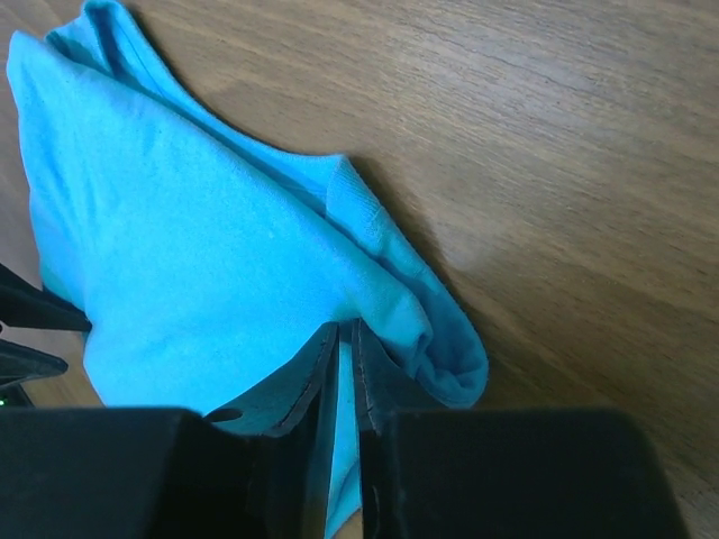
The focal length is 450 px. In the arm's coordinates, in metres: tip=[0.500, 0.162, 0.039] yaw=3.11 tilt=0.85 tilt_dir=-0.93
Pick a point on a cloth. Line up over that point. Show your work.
Cloth: pixel (203, 244)
Spot straight below the gripper: (346, 330)
Offset right in the picture: about -0.075 m
Offset up in the picture: about 0.022 m
Picture right, in the arm's axes = (cos(yaw), sin(yaw)) = (cos(3.11), sin(3.11)) = (-1.000, 0.032)
Picture up, in the arm's axes = (-sin(yaw), cos(yaw)) = (-0.032, -1.000)
Move = offset right * picture right + offset up * picture up = -0.075 * (-1.000, 0.032) + 0.022 * (-0.032, -1.000) = (0.074, -0.024) m
New position = tip + move = (0.500, 0.162) + (0.074, -0.024) = (0.574, 0.138) m
Length of the move = sqrt(0.074^2 + (-0.024)^2) = 0.078 m
Lined up before the move (within 0.02 m)? 0.078 >= 0.02, so no
